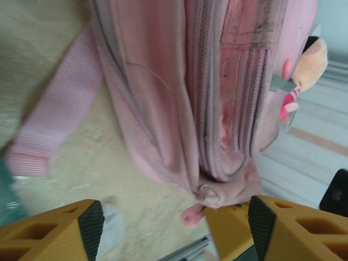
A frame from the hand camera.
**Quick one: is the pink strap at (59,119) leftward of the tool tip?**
yes

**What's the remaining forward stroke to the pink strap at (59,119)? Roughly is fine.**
5 centimeters

